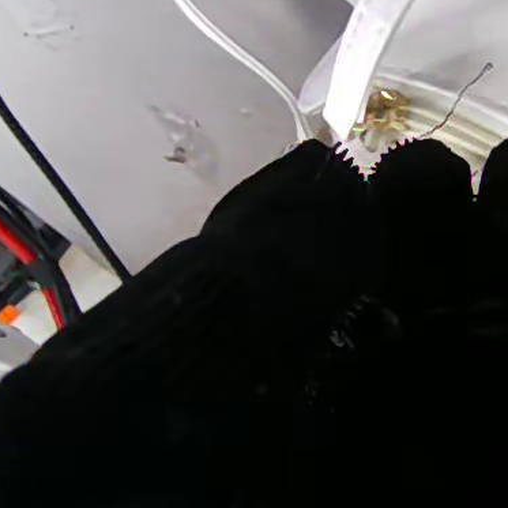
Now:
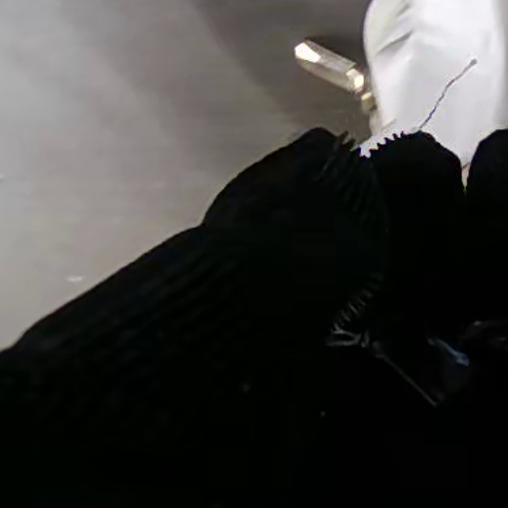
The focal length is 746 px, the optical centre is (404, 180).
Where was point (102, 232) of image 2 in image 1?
hidden
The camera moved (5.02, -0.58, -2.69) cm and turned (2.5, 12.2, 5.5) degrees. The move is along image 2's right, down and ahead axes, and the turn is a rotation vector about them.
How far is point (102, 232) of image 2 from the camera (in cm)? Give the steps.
In image 1: hidden, so can't triangulate
Depth by eye ≈ 42.9 cm
